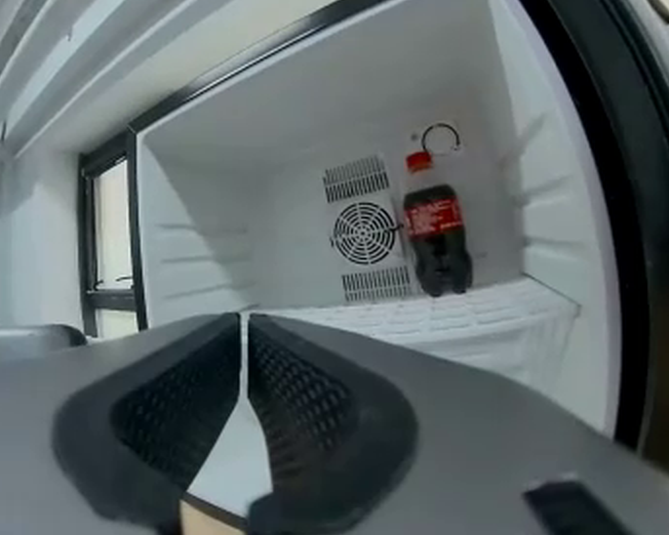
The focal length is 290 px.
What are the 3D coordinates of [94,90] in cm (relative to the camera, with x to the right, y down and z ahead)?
(-101.7, -71.5, 82.1)

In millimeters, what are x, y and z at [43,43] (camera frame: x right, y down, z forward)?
(-1101, -804, 540)

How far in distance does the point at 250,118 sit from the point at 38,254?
1674 mm

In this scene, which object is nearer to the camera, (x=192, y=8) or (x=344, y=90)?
(x=344, y=90)

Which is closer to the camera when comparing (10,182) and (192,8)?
(192,8)

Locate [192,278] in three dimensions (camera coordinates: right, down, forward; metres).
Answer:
(-0.165, 0.019, 0.327)

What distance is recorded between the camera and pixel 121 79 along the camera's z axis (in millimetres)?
754

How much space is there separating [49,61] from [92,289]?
1241 millimetres

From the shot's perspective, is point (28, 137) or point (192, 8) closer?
point (192, 8)

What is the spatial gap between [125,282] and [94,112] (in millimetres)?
869

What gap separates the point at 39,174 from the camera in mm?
1036

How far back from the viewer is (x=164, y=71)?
79.3 cm

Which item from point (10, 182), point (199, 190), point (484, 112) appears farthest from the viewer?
point (10, 182)

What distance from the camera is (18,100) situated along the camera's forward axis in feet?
2.584

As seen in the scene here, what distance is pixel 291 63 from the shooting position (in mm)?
200

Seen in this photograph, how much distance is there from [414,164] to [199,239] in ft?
0.903

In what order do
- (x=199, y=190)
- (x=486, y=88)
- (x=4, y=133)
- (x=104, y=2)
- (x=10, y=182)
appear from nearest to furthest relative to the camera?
(x=486, y=88), (x=199, y=190), (x=104, y=2), (x=4, y=133), (x=10, y=182)

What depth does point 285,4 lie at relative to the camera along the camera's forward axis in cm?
65.0

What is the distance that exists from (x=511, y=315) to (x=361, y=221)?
0.212 meters

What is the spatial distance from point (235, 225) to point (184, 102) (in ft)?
0.670

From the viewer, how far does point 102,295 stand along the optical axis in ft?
4.247

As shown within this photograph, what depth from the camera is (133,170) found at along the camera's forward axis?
263 millimetres

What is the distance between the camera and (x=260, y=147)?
0.351 meters
